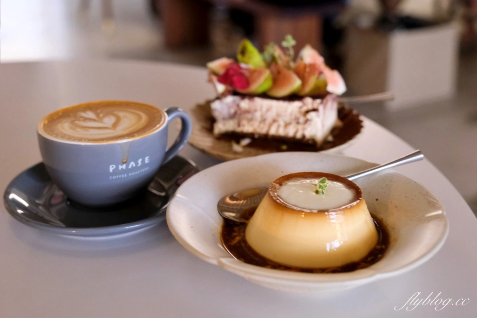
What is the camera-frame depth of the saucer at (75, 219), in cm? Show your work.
Opposite edges: (10, 181), (199, 170)
True size across the line of sight ~ 15.0 cm
Apparent size = sqrt((199 - 10)**2 + (181 - 170)**2) = 189 px
Focal length ~ 580 px
Distance = focal length * true size / apparent size = 580 * 15.0 / 189 = 46.0 cm
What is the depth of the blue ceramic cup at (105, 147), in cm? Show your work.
Opposite edges: (37, 135), (190, 135)
True size across the line of sight ~ 12.0 cm
Apparent size = 190 - 37 = 153 px
Distance = focal length * true size / apparent size = 580 * 12.0 / 153 = 45.5 cm
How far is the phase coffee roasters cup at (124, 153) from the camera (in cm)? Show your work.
Opposite edges: (37, 134), (190, 134)
True size across the line of sight ~ 12.0 cm
Apparent size = 190 - 37 = 153 px
Distance = focal length * true size / apparent size = 580 * 12.0 / 153 = 45.5 cm
